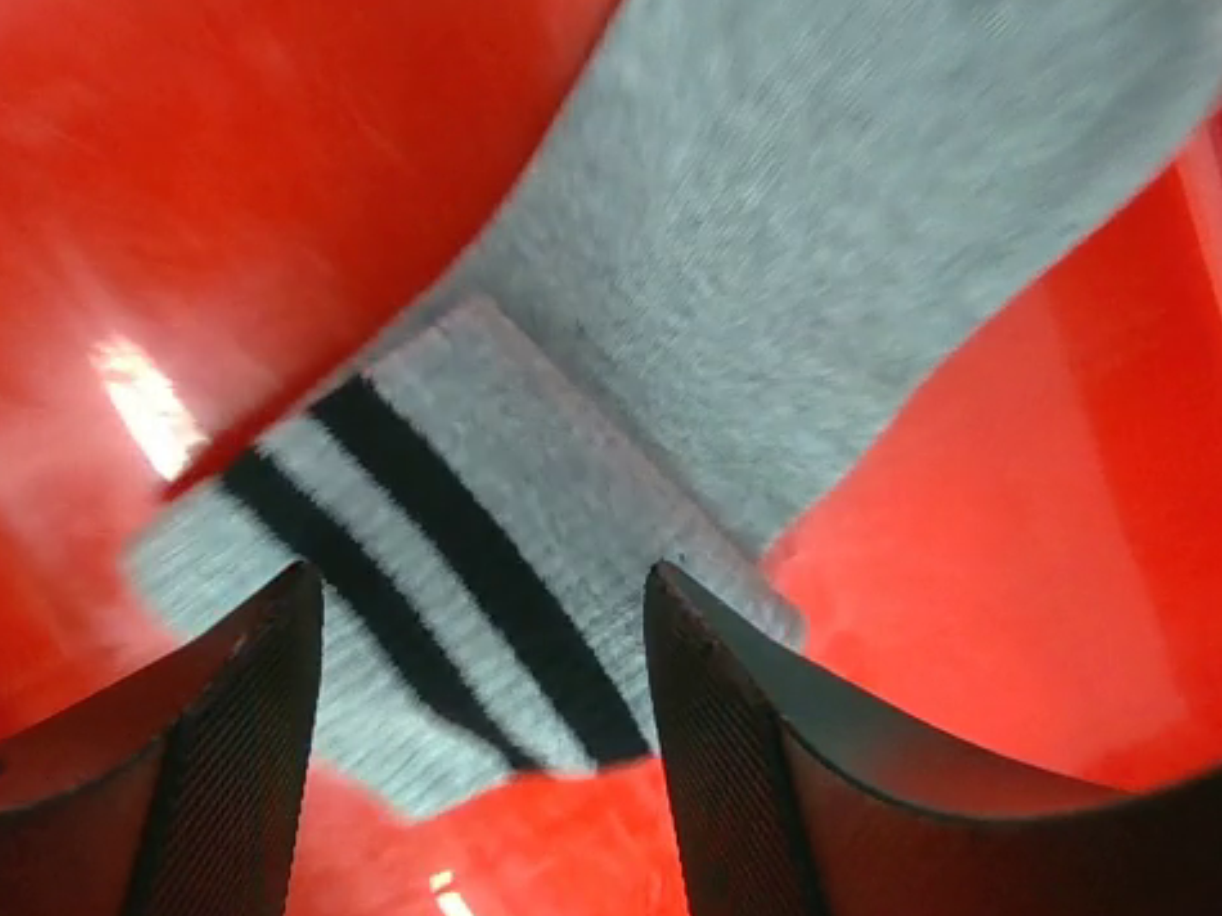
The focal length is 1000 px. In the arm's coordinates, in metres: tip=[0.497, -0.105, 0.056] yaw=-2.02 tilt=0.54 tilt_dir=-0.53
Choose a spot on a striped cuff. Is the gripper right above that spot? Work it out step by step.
Striped cuff: pixel (482, 526)
Going straight down, the gripper lands at: (479, 545)
Gap right in the image ≈ 0.000 m
Gap up in the image ≈ 0.004 m
Image right, in the arm's axes = (cos(yaw), sin(yaw)) = (cos(-2.02), sin(-2.02)) = (-0.434, -0.901)
Image up, in the arm's axes = (-sin(yaw), cos(yaw)) = (0.901, -0.434)
Move = gap right × image right + gap up × image up = 0.000 × (-0.434, -0.901) + 0.004 × (0.901, -0.434) = (0.004, -0.002) m
Target = tip + move = (0.497, -0.105) + (0.004, -0.002) = (0.501, -0.107) m
Length of the move = √(0.004² + (-0.002)²) = 0.004 m
Lined up (within 0.02 m)? 0.004 < 0.02, so yes
